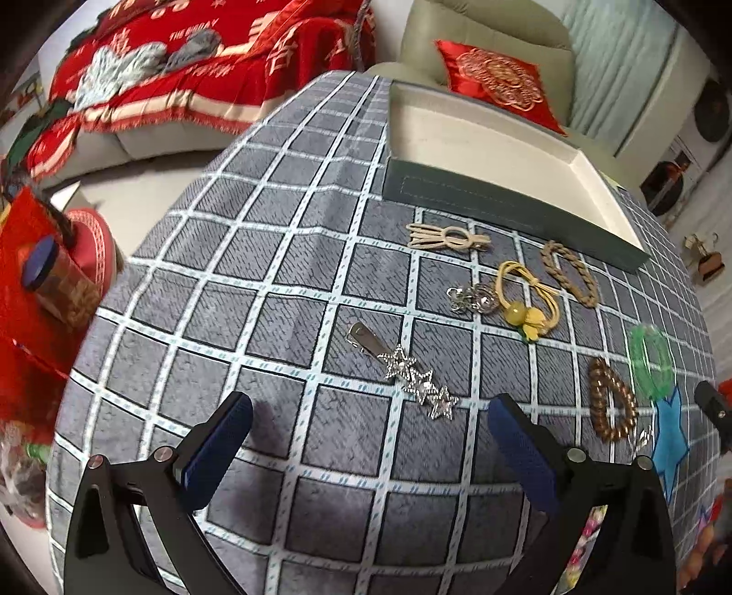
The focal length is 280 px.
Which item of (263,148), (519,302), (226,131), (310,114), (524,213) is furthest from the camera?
(226,131)

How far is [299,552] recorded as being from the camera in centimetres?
8.6

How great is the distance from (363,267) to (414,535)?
13.9 cm

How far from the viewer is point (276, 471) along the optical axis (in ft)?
0.336

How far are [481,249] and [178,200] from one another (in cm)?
22.1

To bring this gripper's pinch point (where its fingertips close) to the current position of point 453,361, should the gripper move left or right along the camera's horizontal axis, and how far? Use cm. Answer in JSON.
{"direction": "right", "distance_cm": 4.3}

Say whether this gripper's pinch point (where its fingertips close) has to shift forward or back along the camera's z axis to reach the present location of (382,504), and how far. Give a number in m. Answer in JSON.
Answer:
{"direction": "back", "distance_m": 0.029}

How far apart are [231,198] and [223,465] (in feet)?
0.547

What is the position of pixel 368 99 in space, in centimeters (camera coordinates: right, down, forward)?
(-0.1, -26.5, 27.7)

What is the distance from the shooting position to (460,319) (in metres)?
0.148

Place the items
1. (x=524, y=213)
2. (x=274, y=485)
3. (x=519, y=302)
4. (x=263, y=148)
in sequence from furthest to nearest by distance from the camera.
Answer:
(x=263, y=148) → (x=524, y=213) → (x=519, y=302) → (x=274, y=485)

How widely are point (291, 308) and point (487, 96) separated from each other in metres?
0.869

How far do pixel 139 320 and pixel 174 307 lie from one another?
24 millimetres

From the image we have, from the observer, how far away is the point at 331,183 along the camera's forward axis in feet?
0.614

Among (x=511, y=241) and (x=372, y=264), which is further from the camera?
(x=511, y=241)

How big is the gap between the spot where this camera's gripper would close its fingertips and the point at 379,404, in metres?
0.012

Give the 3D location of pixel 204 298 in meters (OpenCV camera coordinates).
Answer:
(-0.090, -0.008, 0.135)

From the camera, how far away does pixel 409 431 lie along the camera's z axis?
118 mm

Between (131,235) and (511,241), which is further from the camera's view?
(131,235)

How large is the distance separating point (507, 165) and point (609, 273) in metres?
0.151

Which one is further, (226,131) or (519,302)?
(226,131)

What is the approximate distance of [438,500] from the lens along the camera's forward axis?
4.09 inches

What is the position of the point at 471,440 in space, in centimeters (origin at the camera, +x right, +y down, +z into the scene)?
(4.9, 6.1, 11.8)

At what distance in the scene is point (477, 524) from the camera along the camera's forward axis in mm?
98

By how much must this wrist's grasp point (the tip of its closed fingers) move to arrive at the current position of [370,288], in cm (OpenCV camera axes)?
(0.1, -4.8, 1.9)

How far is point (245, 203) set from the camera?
0.557 ft

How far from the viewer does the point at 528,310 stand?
0.493 ft
